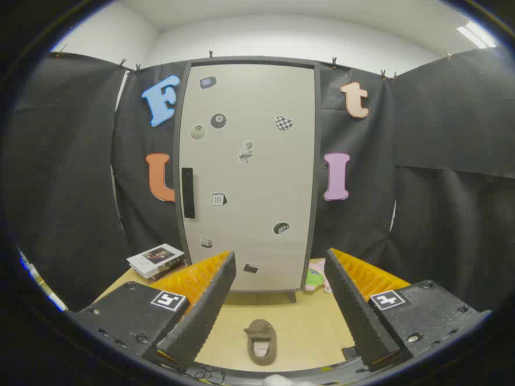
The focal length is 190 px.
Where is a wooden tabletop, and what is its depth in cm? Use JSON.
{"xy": [305, 322], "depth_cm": 48.2}
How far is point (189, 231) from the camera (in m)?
0.49
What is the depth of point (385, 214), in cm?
113.6
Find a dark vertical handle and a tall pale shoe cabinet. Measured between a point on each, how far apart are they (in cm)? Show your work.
Dark vertical handle: at (187, 192), depth ≈ 44.5 cm
Tall pale shoe cabinet: at (249, 171), depth ≈ 46.9 cm
Difference across the image ≈ 16.7 cm
Depth difference = 46.9 - 44.5 = 2.4 cm
Straight-line distance = √(difference across the image² + depth difference²) = √(16.7² + 2.4²) = 16.9 cm
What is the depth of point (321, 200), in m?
1.13
